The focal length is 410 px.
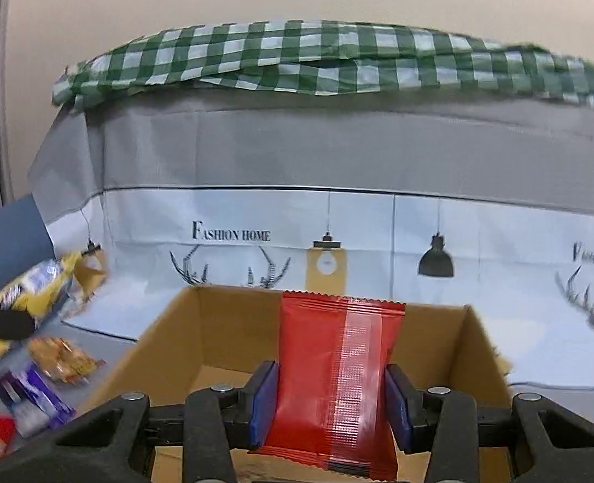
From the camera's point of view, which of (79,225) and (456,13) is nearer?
(79,225)

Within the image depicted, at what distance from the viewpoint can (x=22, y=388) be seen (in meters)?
0.38

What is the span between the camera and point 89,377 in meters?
0.43

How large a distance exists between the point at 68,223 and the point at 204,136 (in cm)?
25.9

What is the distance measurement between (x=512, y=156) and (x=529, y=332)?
27.3 centimetres

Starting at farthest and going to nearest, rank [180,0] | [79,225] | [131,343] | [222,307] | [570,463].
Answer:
1. [180,0]
2. [79,225]
3. [131,343]
4. [222,307]
5. [570,463]

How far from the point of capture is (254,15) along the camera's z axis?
727 mm

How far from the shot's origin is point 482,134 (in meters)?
0.57

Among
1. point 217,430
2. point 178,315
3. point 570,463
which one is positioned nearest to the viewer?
point 570,463

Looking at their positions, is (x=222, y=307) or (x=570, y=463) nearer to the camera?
(x=570, y=463)

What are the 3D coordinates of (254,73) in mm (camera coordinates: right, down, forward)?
(-70, -261, 596)

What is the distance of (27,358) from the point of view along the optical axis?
461 millimetres

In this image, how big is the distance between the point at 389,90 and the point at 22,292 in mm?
543

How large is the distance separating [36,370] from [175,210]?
0.33 m

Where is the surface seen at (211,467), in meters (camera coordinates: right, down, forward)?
(-0.015, 0.038, 0.062)

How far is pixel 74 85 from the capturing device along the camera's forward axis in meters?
0.60

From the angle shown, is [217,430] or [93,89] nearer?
[217,430]

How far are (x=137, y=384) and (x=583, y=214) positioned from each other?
0.67 metres

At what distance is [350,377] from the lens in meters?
0.13

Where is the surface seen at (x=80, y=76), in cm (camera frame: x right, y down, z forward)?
(-38.5, -29.6, 60.7)

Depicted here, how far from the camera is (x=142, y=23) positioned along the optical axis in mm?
763

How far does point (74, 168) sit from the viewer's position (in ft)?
2.03

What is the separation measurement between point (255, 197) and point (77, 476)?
593 mm
